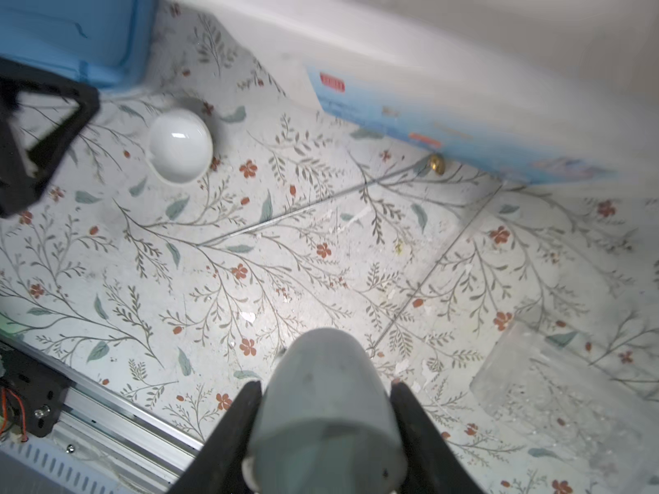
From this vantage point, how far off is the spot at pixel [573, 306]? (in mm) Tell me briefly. The camera is 255 millimeters from the spot at pixel [573, 306].
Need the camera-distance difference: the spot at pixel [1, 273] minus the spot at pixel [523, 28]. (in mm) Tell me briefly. Around 73 millimeters deeper.
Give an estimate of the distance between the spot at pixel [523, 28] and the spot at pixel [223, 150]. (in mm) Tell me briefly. 286 millimeters
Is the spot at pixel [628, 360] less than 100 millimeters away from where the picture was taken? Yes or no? no
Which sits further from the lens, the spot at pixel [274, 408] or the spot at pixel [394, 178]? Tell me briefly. The spot at pixel [394, 178], by depth.
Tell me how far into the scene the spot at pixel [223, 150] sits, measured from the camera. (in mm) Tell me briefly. Its depth is about 271 millimeters.
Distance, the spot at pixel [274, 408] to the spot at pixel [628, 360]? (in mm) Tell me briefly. Looks like 343 millimeters.
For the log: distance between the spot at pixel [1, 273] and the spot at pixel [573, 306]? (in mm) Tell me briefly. Somewhere around 593 millimeters.
